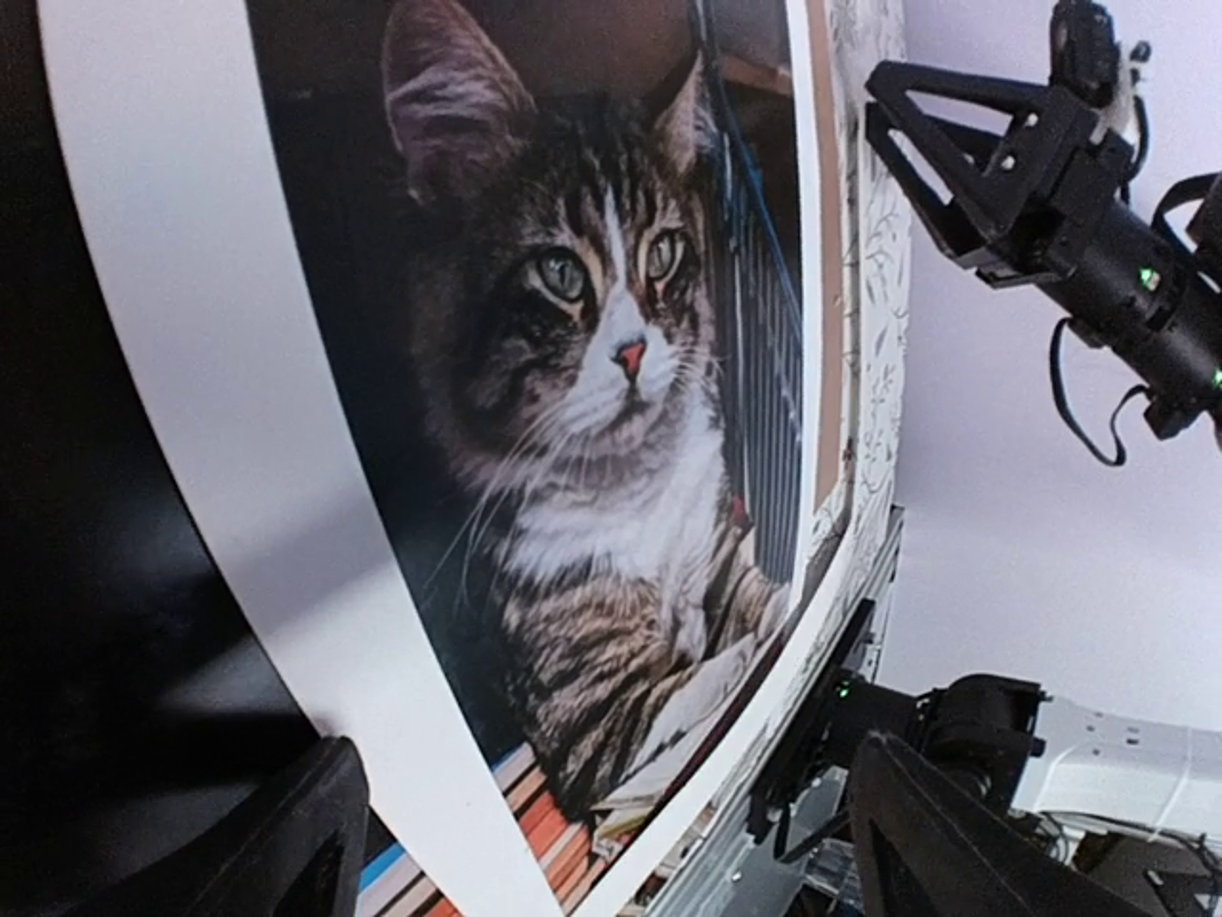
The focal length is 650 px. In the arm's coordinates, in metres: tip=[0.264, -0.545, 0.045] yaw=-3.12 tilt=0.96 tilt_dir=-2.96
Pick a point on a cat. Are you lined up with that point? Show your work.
Cat: at (562, 344)
Spot straight below the gripper: (447, 692)
Gap right in the image: about 0.036 m
Gap up in the image: about 0.059 m
Image right, in the arm's axes = (cos(yaw), sin(yaw)) = (cos(-3.12), sin(-3.12)) = (-1.000, -0.022)
Image up, in the arm's axes = (-sin(yaw), cos(yaw)) = (0.022, -1.000)
Move = gap right * image right + gap up * image up = 0.036 * (-1.000, -0.022) + 0.059 * (0.022, -1.000) = (-0.035, -0.060) m
Goal = tip + move = (0.264, -0.545) + (-0.035, -0.060) = (0.229, -0.605) m
Length of the move = sqrt((-0.035)^2 + (-0.060)^2) = 0.069 m
Lined up (within 0.02 m)? 0.069 >= 0.02, so no
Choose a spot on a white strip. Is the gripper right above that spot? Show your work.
White strip: at (155, 77)
Spot straight below the gripper: (447, 692)
Gap right in the image: about -0.037 m
Gap up in the image: about 0.102 m
Image right, in the arm's axes = (cos(yaw), sin(yaw)) = (cos(-3.12), sin(-3.12)) = (-1.000, -0.022)
Image up, in the arm's axes = (-sin(yaw), cos(yaw)) = (0.022, -1.000)
Move = gap right * image right + gap up * image up = -0.037 * (-1.000, -0.022) + 0.102 * (0.022, -1.000) = (0.039, -0.101) m
Goal = tip + move = (0.264, -0.545) + (0.039, -0.101) = (0.303, -0.646) m
Length of the move = sqrt(0.039^2 + (-0.101)^2) = 0.108 m
Lined up (within 0.02 m)? 0.108 >= 0.02, so no
